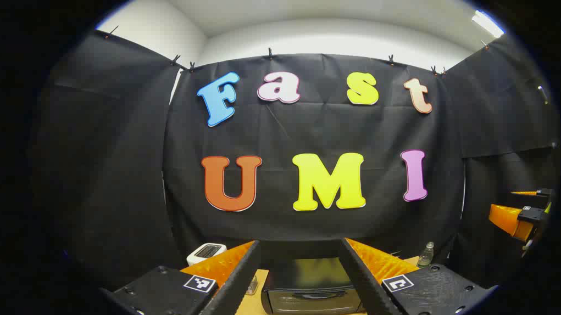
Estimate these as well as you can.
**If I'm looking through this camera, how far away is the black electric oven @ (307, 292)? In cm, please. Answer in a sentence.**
The black electric oven @ (307, 292) sits 29.2 cm from the camera.

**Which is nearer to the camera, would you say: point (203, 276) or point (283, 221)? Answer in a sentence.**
Measured from the camera, the closer of point (203, 276) and point (283, 221) is point (203, 276).

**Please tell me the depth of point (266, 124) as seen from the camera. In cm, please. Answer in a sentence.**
Point (266, 124) lies at roughly 82.5 cm from the camera.

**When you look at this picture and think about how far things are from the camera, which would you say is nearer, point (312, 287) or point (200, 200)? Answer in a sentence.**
Measured from the camera, the closer of point (312, 287) and point (200, 200) is point (312, 287).

